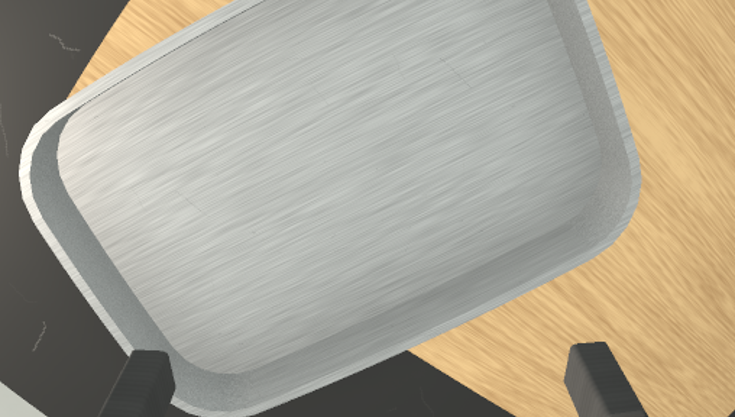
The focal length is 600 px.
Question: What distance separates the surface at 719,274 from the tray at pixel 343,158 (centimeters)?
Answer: 22.4 centimeters

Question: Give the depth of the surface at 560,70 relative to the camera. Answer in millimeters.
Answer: 248 millimeters

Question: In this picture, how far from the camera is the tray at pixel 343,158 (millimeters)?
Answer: 254 millimeters

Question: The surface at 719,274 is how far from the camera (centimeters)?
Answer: 30.1 centimeters

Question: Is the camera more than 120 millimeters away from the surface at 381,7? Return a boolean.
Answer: true

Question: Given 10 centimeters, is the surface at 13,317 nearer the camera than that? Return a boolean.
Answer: false

